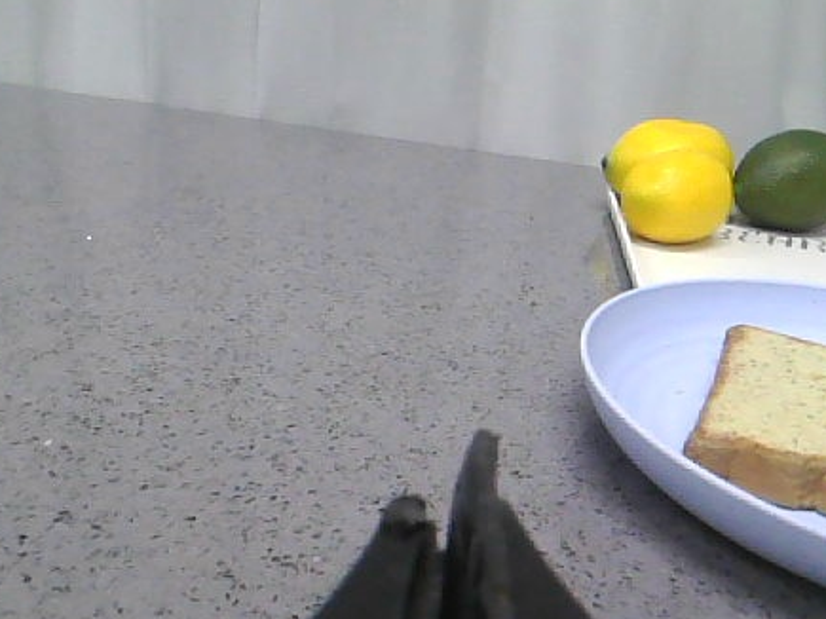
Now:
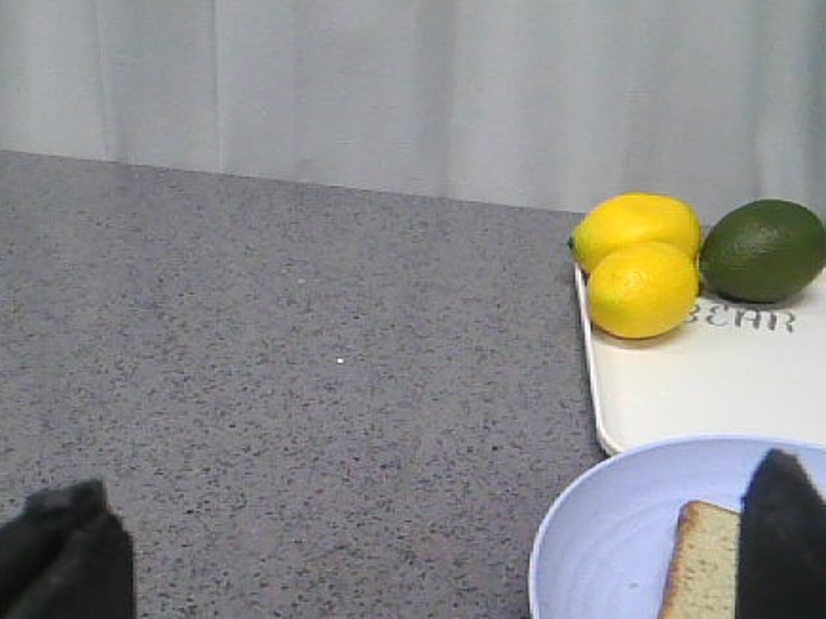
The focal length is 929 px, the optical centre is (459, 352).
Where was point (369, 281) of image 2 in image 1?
[403, 194]
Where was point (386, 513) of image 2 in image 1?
[427, 336]
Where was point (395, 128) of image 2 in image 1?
[429, 77]
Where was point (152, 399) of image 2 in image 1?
[192, 249]
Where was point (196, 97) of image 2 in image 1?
[237, 41]
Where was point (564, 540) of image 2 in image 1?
[611, 341]
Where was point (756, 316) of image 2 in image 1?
[788, 239]
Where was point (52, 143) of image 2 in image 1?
[93, 84]
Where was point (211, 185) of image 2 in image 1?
[246, 126]
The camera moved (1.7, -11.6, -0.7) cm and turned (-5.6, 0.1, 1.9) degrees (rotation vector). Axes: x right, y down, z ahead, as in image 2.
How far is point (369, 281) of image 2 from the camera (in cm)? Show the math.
Match in image 1: (403, 194)
Lens distortion: small
Corrected for the turn = (403, 194) rotated by (5.6, -0.1, -1.9) degrees = (393, 101)
Disparity in y = 101 - 281 = -180 px
Pixels from centre = 101 - 352 = -251 px
Depth = (focal length · move down - pixels from centre · move ahead) / disparity = (929 · (-11.6) - (-251) · (-0.7)) / (-180) = (-10776.4 - 175.7) / (-180) = -10952.1 / (-180) = 60.8 cm
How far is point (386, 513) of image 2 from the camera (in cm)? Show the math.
Match in image 1: (427, 336)
Lens distortion: small
Corrected for the turn = (427, 336) rotated by (5.6, -0.1, -1.9) degrees = (423, 246)
Disparity in y = 246 - 513 = -267 px
Pixels from centre = 246 - 352 = -106 px
Depth = (focal length · move down - pixels from centre · move ahead) / disparity = (929 · (-11.6) - (-106) · (-0.7)) / (-267) = (-10776.4 - 74.2) / (-267) = -10850.6 / (-267) = 40.6 cm
